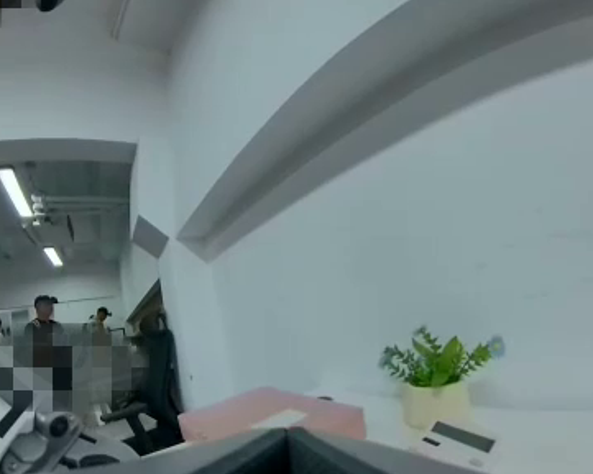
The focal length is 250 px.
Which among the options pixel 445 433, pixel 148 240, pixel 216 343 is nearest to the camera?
pixel 445 433

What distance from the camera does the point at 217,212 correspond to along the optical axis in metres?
1.09

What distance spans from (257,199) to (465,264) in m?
0.73

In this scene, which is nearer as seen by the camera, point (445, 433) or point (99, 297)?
point (445, 433)

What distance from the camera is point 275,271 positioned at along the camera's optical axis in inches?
33.39

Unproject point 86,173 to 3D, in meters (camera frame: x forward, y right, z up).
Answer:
(2.450, -2.423, 0.899)

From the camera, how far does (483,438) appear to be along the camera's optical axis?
20.4 cm

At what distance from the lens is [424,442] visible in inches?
9.80

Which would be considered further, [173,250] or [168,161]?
[168,161]

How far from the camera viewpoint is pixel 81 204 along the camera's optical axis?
2708 mm

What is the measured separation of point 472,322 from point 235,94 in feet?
2.95

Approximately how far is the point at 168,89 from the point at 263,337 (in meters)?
1.79

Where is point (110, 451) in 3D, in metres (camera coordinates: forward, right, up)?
(0.118, -0.152, -0.162)

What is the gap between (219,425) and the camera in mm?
341

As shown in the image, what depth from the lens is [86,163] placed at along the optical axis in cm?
231.8

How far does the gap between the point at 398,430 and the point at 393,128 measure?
0.63 m

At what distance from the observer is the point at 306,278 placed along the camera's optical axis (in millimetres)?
732

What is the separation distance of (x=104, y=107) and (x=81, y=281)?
4.34m

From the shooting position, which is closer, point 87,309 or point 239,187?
point 239,187

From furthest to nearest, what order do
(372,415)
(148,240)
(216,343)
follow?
1. (148,240)
2. (216,343)
3. (372,415)

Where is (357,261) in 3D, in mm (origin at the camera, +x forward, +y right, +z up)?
(605, 150, -57)

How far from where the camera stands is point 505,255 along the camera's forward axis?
0.37m

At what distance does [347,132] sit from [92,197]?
347.3 centimetres
